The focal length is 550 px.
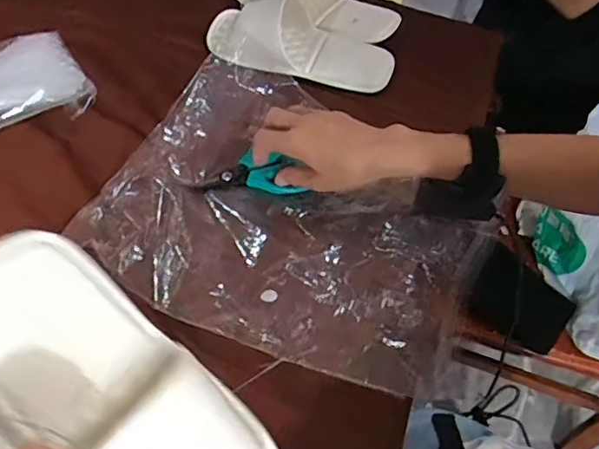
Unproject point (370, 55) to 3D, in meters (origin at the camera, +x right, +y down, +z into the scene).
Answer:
(0.088, -0.210, 0.660)

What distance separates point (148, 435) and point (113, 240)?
8.76 inches

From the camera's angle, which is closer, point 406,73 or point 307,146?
point 307,146

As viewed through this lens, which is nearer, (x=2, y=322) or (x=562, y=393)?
(x=2, y=322)

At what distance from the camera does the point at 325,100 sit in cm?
63.3

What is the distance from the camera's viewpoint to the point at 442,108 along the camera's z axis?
0.670 metres

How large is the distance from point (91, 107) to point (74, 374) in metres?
0.367

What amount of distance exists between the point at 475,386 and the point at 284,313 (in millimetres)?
975

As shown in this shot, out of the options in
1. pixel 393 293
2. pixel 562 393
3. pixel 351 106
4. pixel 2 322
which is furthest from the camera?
pixel 562 393

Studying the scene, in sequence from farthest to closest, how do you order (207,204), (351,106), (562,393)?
(562,393)
(351,106)
(207,204)

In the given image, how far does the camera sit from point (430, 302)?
0.475m

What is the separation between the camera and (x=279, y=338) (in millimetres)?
439

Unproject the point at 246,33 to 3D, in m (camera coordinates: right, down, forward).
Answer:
(-0.063, -0.231, 0.651)

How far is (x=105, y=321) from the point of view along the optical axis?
343 mm

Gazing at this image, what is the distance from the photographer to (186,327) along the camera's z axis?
0.462 meters

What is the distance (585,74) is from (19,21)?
102.9 centimetres

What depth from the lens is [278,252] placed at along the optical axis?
501mm

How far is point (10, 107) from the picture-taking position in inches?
23.51

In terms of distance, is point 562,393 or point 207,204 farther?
point 562,393

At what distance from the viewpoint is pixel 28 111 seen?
601mm

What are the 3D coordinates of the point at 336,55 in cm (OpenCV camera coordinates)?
(4.5, -20.8, 65.8)

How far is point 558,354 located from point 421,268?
0.468 m

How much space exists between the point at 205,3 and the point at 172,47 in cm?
11.2
